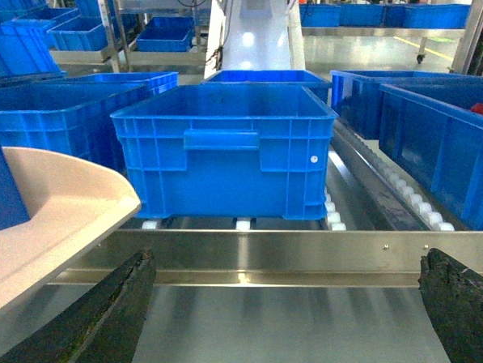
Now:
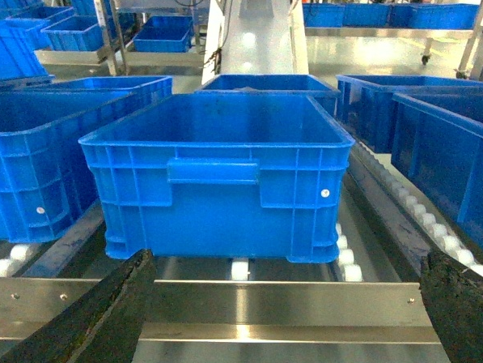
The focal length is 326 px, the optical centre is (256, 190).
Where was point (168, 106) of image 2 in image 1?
[179, 94]
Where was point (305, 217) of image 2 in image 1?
[297, 179]
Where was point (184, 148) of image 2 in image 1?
[197, 120]
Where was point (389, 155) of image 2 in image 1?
[377, 141]
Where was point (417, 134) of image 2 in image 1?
[400, 119]
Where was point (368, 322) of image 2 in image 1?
[350, 266]
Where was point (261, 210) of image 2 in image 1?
[261, 173]
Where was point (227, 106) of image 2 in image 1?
[230, 96]
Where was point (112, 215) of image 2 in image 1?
[135, 179]
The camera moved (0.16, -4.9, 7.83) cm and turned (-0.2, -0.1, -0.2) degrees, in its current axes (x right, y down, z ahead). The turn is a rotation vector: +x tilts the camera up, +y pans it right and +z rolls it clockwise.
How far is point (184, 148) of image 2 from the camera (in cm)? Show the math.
Match in image 1: (197, 120)
Lens distortion: small
Corrected for the turn = (197, 120) rotated by (0.2, 0.1, 0.2) degrees = (198, 119)
Disparity in y = 119 - 148 = -29 px
Pixels from centre = 119 - 190 = -71 px
Depth = (focal length · move down - pixels from centre · move ahead) / disparity = (326 · (-4.9) - (-71) · 7.83) / (-29) = (-1597.4 - (-555.93)) / (-29) = -1041.47 / (-29) = 35.9 cm
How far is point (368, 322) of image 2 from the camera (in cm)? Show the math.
Match in image 1: (350, 266)
Lens distortion: small
Corrected for the turn = (350, 266) rotated by (0.2, 0.1, 0.2) degrees = (350, 265)
Disparity in y = 265 - 322 = -57 px
Pixels from centre = 265 - 190 = 75 px
Depth = (focal length · move down - pixels from centre · move ahead) / disparity = (326 · (-4.9) - 75 · 7.83) / (-57) = (-1597.4 - 587.25) / (-57) = -2184.65 / (-57) = 38.3 cm
